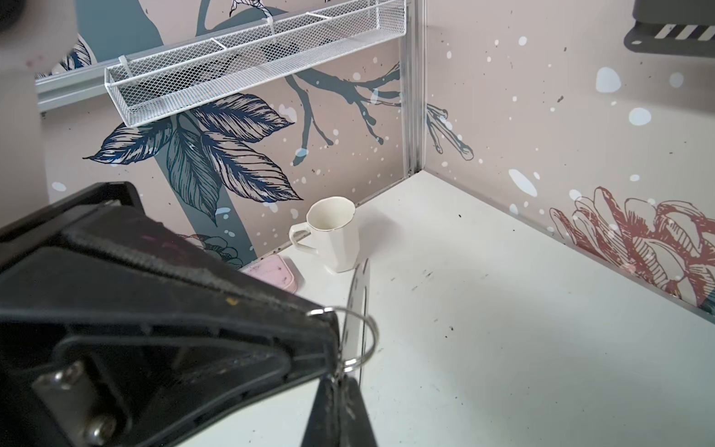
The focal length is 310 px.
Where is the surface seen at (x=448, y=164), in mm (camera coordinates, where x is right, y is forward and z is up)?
(216, 748, 132)

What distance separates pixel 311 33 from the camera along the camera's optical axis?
0.500m

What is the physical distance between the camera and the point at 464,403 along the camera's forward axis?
39.1cm

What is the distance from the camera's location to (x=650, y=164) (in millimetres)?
449

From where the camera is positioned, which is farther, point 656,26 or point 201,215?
point 201,215

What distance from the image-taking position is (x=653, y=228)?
0.476 meters

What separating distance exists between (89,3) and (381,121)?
0.536 meters

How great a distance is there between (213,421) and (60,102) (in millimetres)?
477

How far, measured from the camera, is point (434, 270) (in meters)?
0.545

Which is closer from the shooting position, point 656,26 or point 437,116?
point 656,26

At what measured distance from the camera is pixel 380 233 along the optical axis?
63.0 cm

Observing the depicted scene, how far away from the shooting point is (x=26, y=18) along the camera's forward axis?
6.2 cm

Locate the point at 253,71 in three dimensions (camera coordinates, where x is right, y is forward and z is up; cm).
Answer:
(-16.1, 46.0, 22.0)

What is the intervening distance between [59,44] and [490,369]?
47.9 centimetres

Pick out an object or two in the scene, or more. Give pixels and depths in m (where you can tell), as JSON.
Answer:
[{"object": "pink tray", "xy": [273, 270]}, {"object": "white mesh basket", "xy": [257, 56]}, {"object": "white mug", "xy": [330, 232], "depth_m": 0.484}, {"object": "small ring", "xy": [350, 366]}]

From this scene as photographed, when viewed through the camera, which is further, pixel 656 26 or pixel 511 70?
pixel 511 70

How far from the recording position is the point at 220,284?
0.082 meters

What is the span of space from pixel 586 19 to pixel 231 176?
23.50 inches
